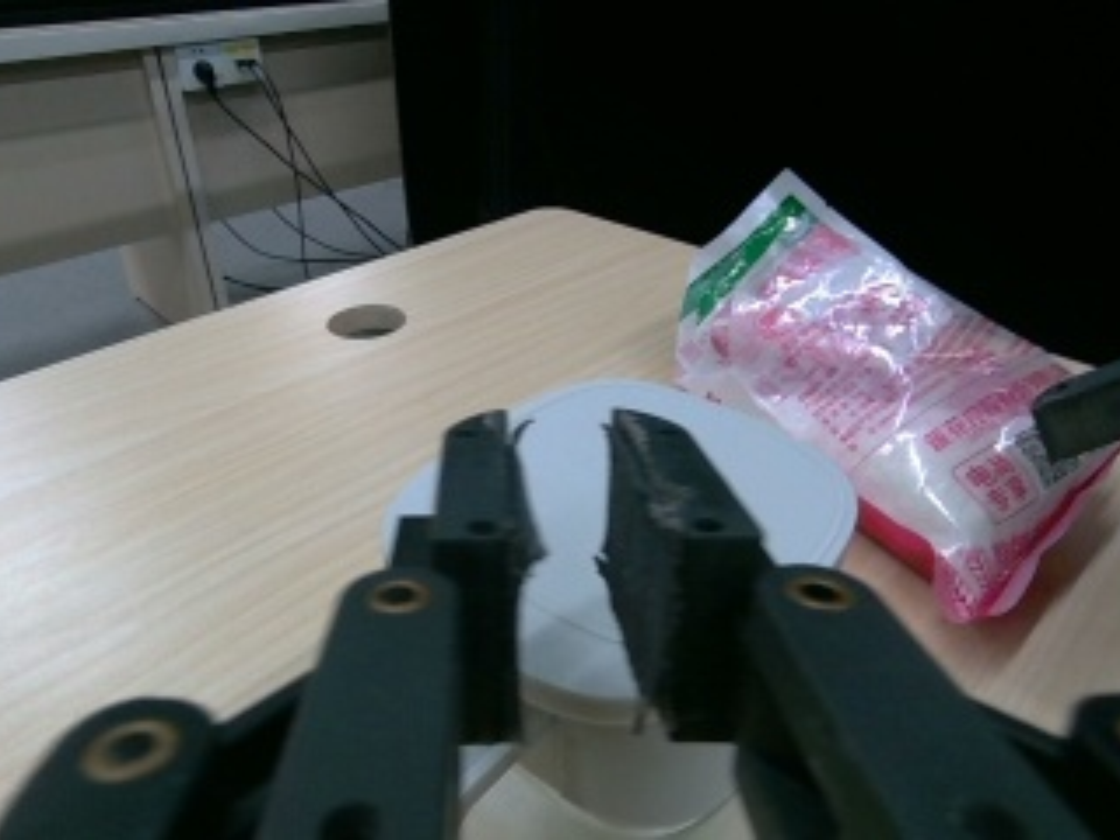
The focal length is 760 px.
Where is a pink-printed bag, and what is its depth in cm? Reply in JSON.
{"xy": [827, 341], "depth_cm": 31.3}
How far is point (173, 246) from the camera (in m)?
1.619
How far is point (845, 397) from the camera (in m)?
0.297
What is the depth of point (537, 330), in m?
0.461
